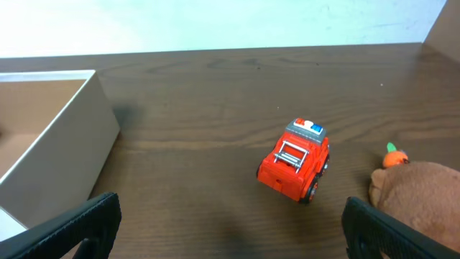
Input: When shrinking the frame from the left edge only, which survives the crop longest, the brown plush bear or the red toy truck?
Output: the brown plush bear
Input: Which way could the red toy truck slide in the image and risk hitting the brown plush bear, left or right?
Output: right
